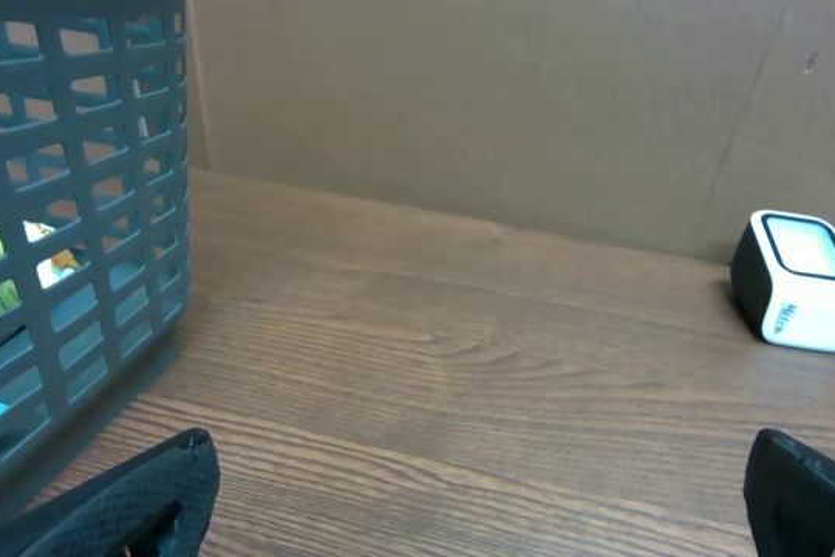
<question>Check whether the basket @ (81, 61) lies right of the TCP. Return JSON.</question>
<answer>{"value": false}</answer>
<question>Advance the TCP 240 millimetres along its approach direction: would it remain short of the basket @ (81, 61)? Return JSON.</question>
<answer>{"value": false}</answer>
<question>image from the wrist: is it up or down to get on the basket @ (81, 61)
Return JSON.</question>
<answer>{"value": "up"}</answer>
